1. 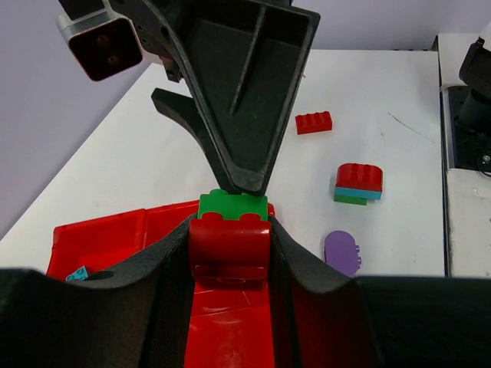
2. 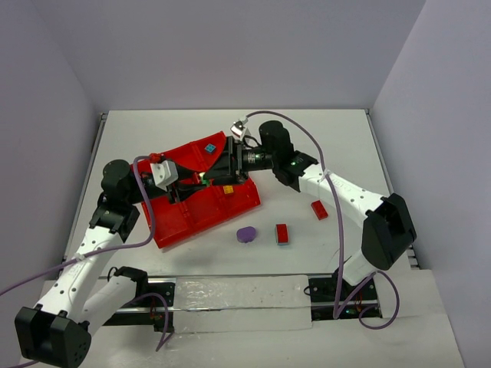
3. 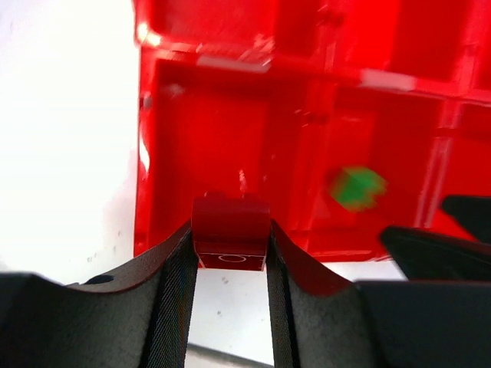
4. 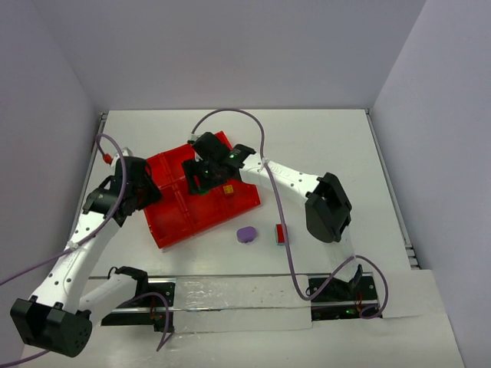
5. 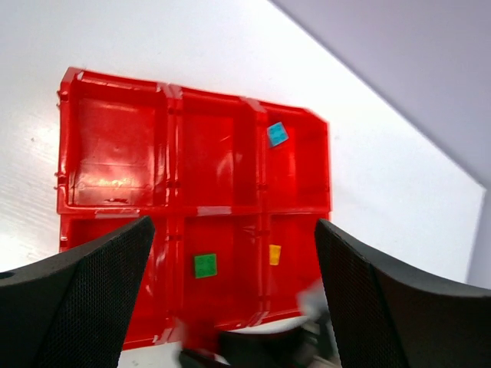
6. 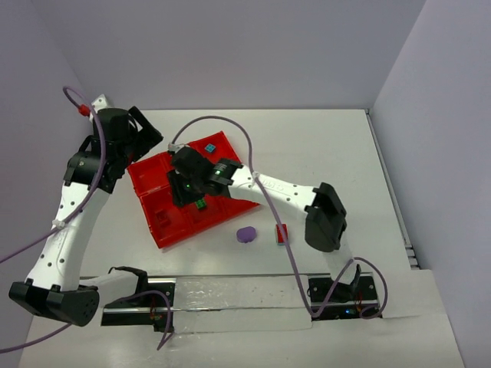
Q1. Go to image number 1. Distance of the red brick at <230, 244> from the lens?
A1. 11.6 centimetres.

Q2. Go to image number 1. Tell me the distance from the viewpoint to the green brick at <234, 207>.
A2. 13.5 centimetres.

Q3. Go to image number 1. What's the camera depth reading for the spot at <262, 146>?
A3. 12.2 centimetres.

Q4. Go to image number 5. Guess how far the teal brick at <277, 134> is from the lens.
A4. 49.3 centimetres.

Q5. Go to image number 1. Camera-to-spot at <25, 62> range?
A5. 52.6 centimetres.

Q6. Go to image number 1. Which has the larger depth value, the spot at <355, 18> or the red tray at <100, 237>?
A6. The spot at <355, 18>.

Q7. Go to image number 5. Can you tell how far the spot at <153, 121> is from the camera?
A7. 42.5 centimetres.

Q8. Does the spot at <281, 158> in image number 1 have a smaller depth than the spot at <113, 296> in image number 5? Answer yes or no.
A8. No.

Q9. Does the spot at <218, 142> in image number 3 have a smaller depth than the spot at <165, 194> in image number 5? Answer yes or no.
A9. Yes.

